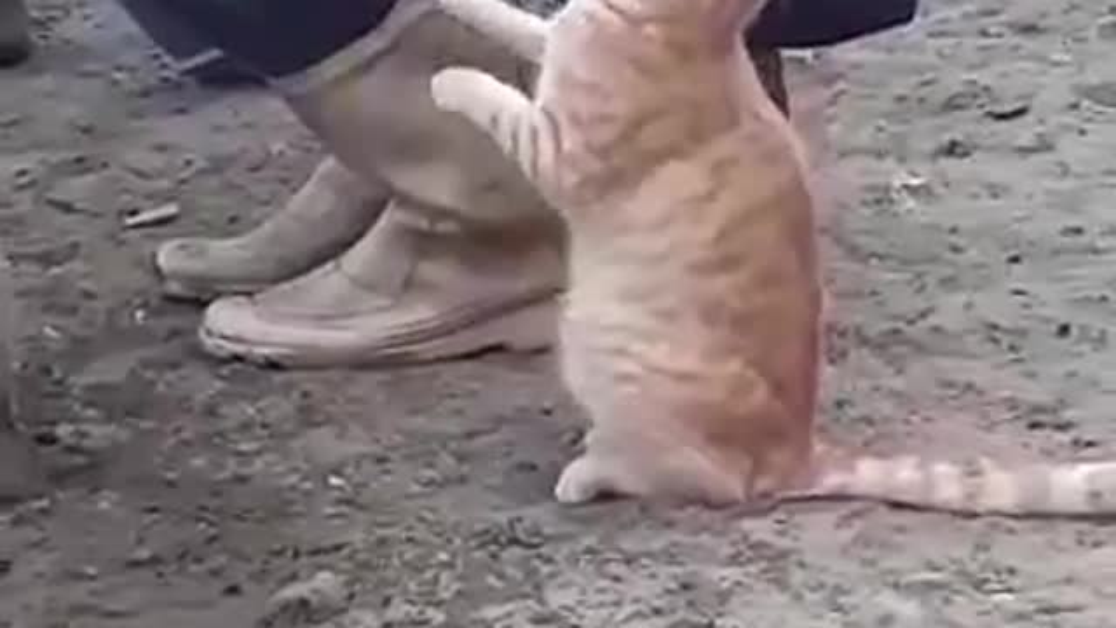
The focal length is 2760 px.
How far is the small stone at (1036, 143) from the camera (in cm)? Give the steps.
Endpoints: (1012, 148), (1054, 142)
True size: about 4.4 cm
Size in the image = sqrt((1054 - 1012)^2 + (148 - 142)^2) = 42 px
Distance from the camera = focal length * true size / size in the image = 2760 * 4.4 / 42 = 289.1 cm
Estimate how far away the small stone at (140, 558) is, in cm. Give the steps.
Endpoints: (125, 563), (159, 556)
True size: about 2.4 cm
Size in the image = sqrt((159 - 125)^2 + (563 - 556)^2) = 35 px
Distance from the camera = focal length * true size / size in the image = 2760 * 2.4 / 35 = 189.3 cm
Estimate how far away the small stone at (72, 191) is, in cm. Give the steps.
Endpoints: (45, 195), (97, 195)
True size: about 5.2 cm
Size in the image = 97 - 45 = 52 px
Distance from the camera = focal length * true size / size in the image = 2760 * 5.2 / 52 = 276.0 cm
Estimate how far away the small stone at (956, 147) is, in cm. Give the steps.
Endpoints: (936, 147), (973, 149)
True size: about 3.8 cm
Size in the image = sqrt((973 - 936)^2 + (149 - 147)^2) = 37 px
Distance from the camera = focal length * true size / size in the image = 2760 * 3.8 / 37 = 283.5 cm
